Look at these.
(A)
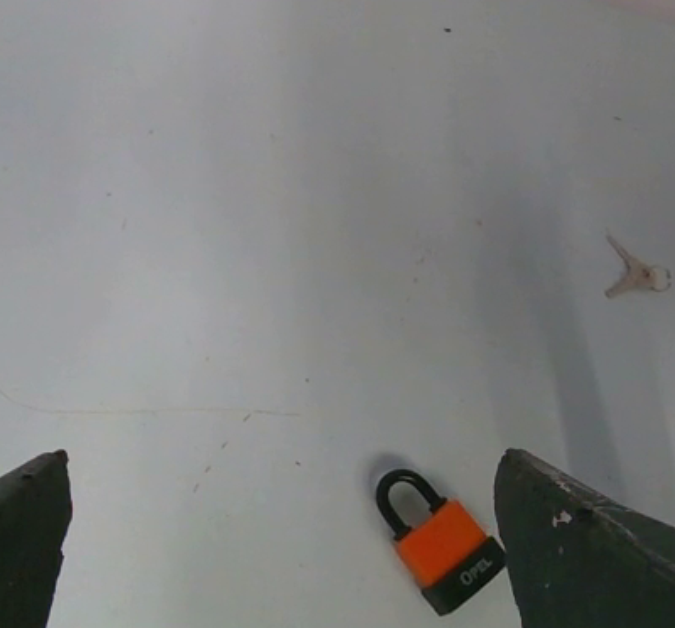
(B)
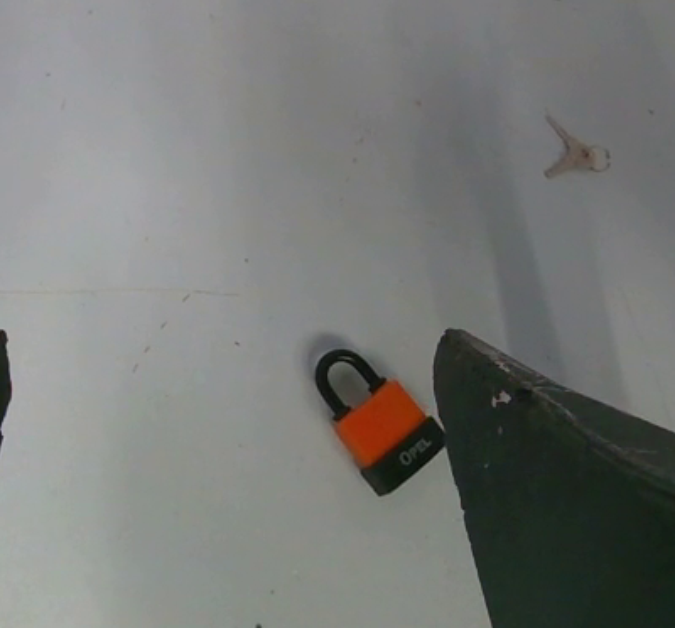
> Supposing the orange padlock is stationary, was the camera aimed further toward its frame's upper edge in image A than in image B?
yes
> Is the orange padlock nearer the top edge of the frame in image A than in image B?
no
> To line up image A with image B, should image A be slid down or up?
up
